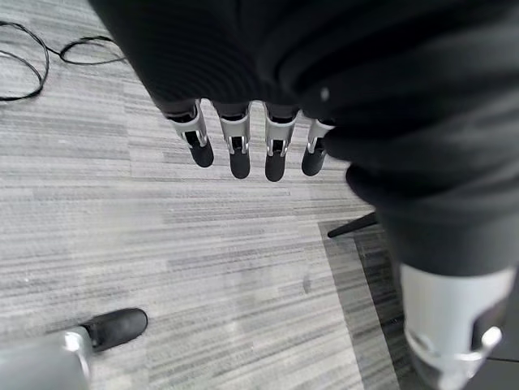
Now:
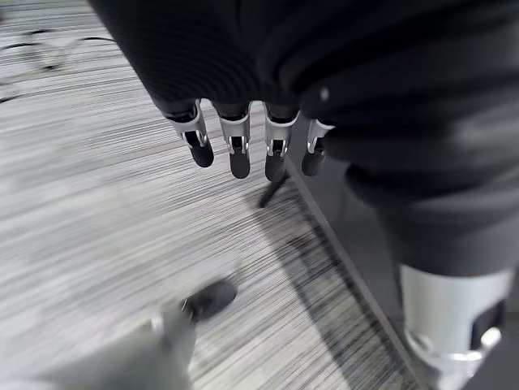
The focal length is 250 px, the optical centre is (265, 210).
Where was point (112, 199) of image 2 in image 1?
[227, 182]
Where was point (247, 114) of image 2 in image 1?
on the gripper
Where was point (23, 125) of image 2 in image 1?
hidden
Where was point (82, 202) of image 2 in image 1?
[206, 177]
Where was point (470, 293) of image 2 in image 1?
on the gripper
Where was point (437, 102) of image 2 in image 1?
on the gripper
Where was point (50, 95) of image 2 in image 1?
hidden
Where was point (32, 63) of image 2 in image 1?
hidden
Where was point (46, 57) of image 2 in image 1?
hidden
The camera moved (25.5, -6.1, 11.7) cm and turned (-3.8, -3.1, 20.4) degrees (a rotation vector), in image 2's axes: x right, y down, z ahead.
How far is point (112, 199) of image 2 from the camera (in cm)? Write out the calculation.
Same point in image 1: (227, 182)
Lens distortion: small
With the camera's turn undone = (227, 182) rotated by (3.8, 3.1, -20.4) degrees = (230, 178)
Disparity in x = 230 - 112 = 118 px
Pixels from centre = 230 - 265 = -35 px
Depth = (focal length * move right - pixels from centre * move ahead) / disparity = (250 * 25.5 - (-35) * 11.7) / 118 = (6375 - (-409.5)) / 118 = 6784.5 / 118 = 57.5 cm
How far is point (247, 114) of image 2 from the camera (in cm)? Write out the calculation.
Same point in image 1: it moves with the camera, so can't triangulate
Depth: about 14.6 cm
